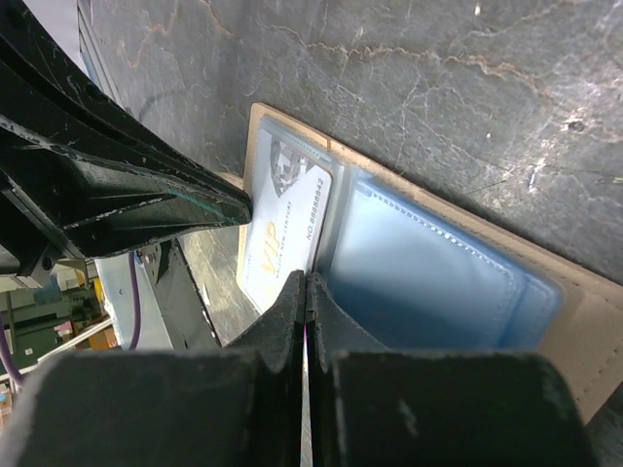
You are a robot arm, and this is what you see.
The depth of point (176, 134) is 27.6 centimetres.
The depth of point (463, 69) is 9.4 centimetres.
The depth of point (160, 265) is 34.8 centimetres.
